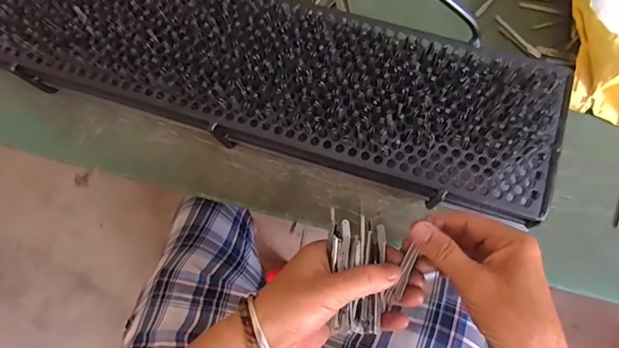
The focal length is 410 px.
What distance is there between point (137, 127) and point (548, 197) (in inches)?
16.44

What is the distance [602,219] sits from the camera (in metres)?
0.384

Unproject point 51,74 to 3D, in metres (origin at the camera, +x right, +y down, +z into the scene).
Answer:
(-0.243, -0.095, 0.402)

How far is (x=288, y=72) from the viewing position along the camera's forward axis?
37.3cm

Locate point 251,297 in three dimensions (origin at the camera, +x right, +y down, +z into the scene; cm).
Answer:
(-4.0, 8.8, 29.4)

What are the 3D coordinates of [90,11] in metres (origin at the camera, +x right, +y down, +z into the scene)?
(-0.208, -0.156, 0.402)

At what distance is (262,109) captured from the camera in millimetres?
375

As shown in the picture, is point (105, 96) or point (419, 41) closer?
point (419, 41)

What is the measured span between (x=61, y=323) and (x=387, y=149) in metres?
1.084

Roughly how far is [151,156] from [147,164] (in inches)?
0.40

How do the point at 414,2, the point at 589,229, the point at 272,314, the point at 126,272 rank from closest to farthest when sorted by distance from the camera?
the point at 272,314, the point at 589,229, the point at 414,2, the point at 126,272

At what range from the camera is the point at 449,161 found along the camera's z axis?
1.135 feet

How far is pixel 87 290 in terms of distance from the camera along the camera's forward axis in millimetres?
1081

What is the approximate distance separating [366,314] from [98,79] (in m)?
0.326

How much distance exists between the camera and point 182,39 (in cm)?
38.8

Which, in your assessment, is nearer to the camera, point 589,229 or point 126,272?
point 589,229

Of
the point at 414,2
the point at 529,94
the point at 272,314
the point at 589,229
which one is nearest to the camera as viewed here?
the point at 272,314

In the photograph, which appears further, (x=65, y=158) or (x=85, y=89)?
(x=65, y=158)

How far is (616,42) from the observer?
13.76 inches

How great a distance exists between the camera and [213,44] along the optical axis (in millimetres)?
386

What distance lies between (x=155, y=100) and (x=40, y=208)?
925mm

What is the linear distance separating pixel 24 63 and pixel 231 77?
0.711 feet

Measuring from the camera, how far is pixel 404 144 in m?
0.354
